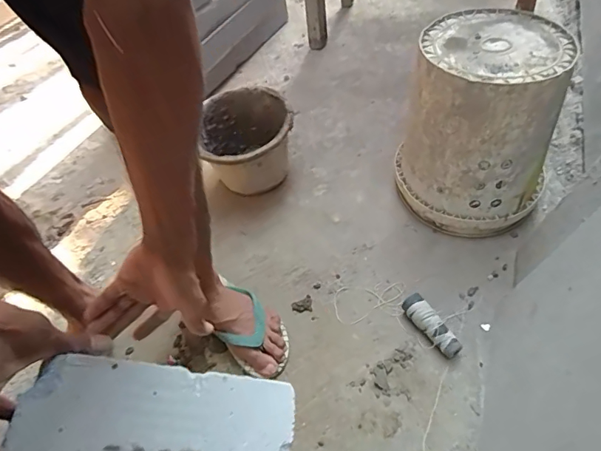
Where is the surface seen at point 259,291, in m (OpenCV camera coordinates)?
(-0.078, 0.127, 0.856)

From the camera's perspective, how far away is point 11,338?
1.036 feet

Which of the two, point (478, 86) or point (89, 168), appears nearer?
point (478, 86)

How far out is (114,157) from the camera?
3.918 feet

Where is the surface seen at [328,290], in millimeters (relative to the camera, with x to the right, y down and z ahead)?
(55, 126, 847)

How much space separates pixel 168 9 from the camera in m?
0.325

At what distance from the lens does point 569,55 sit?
69.5 cm

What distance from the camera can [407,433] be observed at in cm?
65.9

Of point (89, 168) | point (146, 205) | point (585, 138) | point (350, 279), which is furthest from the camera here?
point (89, 168)

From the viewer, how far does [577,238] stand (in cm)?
58.6

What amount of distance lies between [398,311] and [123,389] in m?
0.552

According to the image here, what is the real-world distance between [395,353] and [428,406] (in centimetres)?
9.9

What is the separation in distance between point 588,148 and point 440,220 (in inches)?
16.14

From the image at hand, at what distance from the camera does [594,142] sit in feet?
3.148

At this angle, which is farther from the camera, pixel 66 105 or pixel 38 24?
pixel 66 105

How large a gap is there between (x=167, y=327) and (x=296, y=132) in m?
0.596

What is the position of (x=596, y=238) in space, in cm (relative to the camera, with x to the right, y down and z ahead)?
(38.0, 1.7, 54.2)

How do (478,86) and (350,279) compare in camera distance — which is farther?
(350,279)

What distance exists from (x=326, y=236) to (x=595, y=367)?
549 millimetres

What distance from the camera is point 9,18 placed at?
5.764ft

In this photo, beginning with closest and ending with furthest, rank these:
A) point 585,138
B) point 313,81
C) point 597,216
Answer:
1. point 597,216
2. point 585,138
3. point 313,81

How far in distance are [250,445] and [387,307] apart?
1.635ft

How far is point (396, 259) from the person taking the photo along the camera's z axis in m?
0.881
